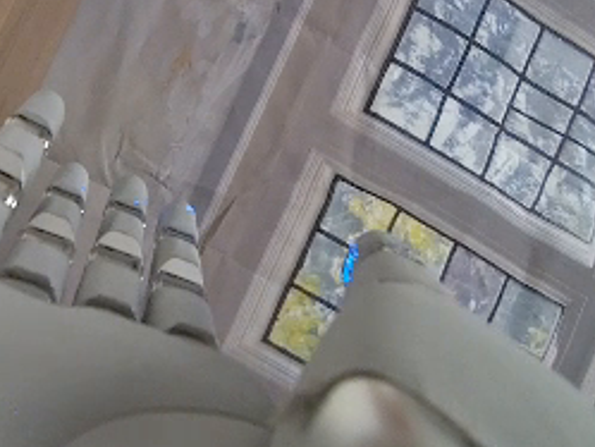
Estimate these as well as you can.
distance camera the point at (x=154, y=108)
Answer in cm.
49.7 centimetres
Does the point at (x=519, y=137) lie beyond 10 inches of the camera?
Yes
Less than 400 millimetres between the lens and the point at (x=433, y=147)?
No
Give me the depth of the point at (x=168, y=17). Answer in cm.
50.7 centimetres
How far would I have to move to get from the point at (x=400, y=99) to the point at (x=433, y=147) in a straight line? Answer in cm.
5.5 centimetres
